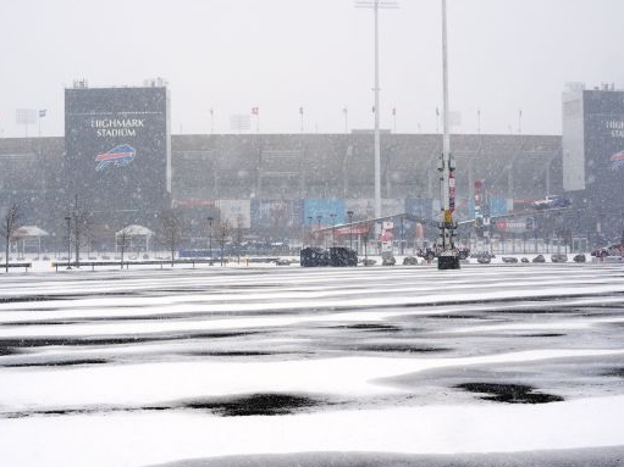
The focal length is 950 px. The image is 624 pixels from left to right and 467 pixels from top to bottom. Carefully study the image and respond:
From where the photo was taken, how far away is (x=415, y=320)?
1891 cm

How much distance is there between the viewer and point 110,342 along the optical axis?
15.2 metres

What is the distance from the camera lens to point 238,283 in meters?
38.7

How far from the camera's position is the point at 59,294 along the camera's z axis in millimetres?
31314

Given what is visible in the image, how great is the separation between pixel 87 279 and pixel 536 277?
2121cm

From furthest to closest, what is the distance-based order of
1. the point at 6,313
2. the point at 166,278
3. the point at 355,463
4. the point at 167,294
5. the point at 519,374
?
the point at 166,278, the point at 167,294, the point at 6,313, the point at 519,374, the point at 355,463

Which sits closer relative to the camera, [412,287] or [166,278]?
[412,287]

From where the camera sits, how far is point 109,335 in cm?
1629

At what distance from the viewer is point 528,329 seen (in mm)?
16523

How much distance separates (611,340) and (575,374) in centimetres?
395

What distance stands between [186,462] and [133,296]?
75.1ft

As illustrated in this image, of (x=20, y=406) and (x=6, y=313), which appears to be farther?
(x=6, y=313)

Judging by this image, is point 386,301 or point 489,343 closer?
point 489,343

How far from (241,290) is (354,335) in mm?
16661

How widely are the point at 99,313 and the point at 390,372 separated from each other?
12069 mm

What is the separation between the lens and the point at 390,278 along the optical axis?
138ft

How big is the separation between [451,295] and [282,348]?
46.7 feet

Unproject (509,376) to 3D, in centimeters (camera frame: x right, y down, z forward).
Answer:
(229, 165, 1086)

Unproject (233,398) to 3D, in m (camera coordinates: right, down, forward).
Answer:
(-0.79, 1.67, 9.53)

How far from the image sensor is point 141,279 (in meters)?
44.7

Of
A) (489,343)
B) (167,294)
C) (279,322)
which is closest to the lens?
(489,343)

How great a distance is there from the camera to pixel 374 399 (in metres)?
9.34

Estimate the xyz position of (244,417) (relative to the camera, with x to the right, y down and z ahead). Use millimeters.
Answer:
(-603, 1655, 8446)
